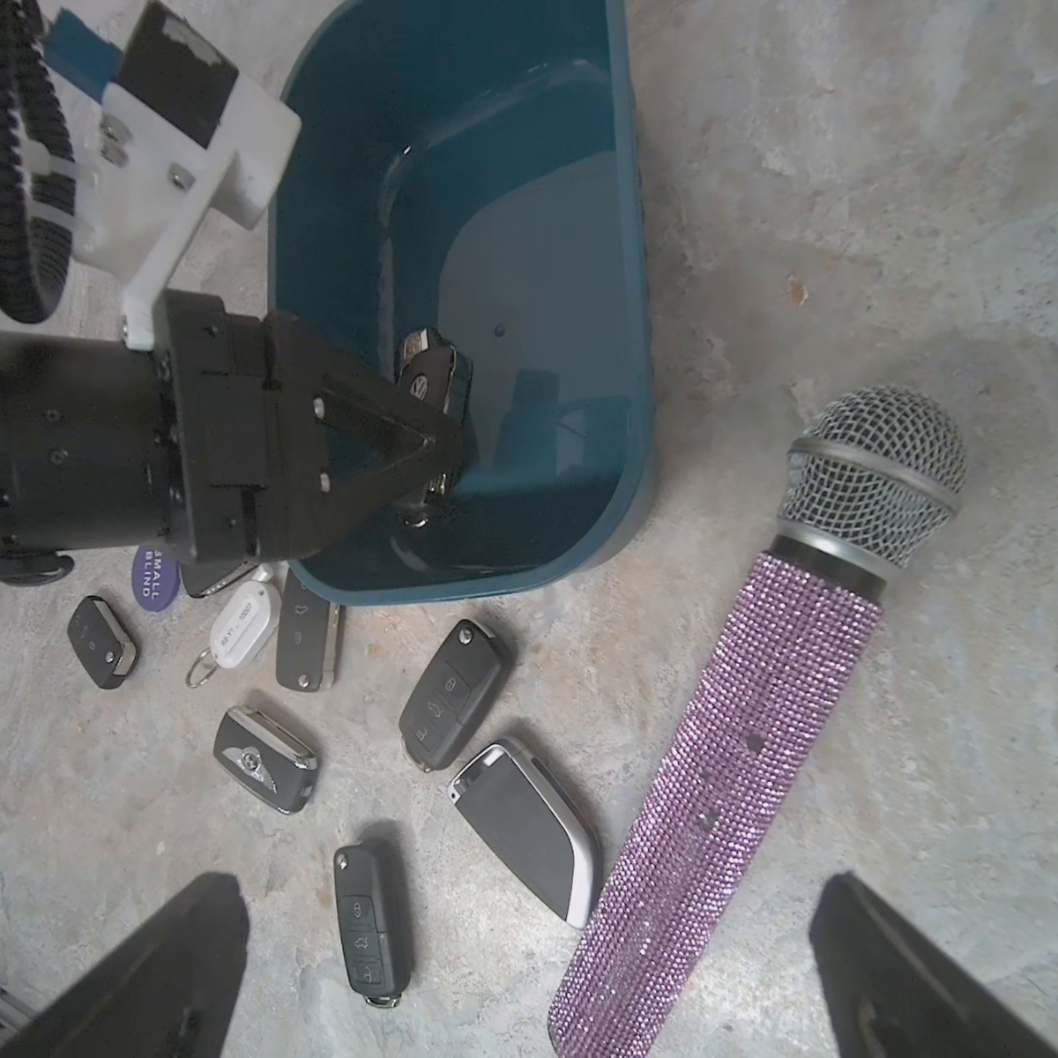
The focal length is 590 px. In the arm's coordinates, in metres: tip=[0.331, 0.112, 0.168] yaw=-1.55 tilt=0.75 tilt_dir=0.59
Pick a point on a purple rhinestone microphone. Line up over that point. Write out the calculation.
Purple rhinestone microphone: pixel (879, 457)
Going straight down, the gripper lands at: (686, 766)
Offset right in the picture ≈ 0.061 m
Offset up in the picture ≈ 0.087 m
Picture right, in the arm's axes = (cos(yaw), sin(yaw)) = (cos(-1.55), sin(-1.55)) = (0.021, -1.000)
Picture up, in the arm's axes = (-sin(yaw), cos(yaw)) = (1.000, 0.021)
Move = offset right × picture right + offset up × picture up = 0.061 × (0.021, -1.000) + 0.087 × (1.000, 0.021) = (0.088, -0.059) m
Goal = tip + move = (0.331, 0.112) + (0.088, -0.059) = (0.419, 0.053) m
Distance to move = √(0.088² + (-0.059)²) = 0.106 m
Lined up already (within 0.02 m)? 0.106 ≥ 0.02, so no
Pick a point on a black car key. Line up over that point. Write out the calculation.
Black car key: pixel (462, 681)
Going straight down, the gripper lands at: (686, 766)
Offset right in the picture ≈ -0.103 m
Offset up in the picture ≈ 0.022 m
Picture right, in the arm's axes = (cos(yaw), sin(yaw)) = (cos(-1.55), sin(-1.55)) = (0.021, -1.000)
Picture up, in the arm's axes = (-sin(yaw), cos(yaw)) = (1.000, 0.021)
Move = offset right × picture right + offset up × picture up = -0.103 × (0.021, -1.000) + 0.022 × (1.000, 0.021) = (0.020, 0.103) m
Goal = tip + move = (0.331, 0.112) + (0.020, 0.103) = (0.351, 0.215) m
Distance to move = √(0.020² + 0.103²) = 0.105 m
Lined up already (within 0.02 m)? 0.105 ≥ 0.02, so no
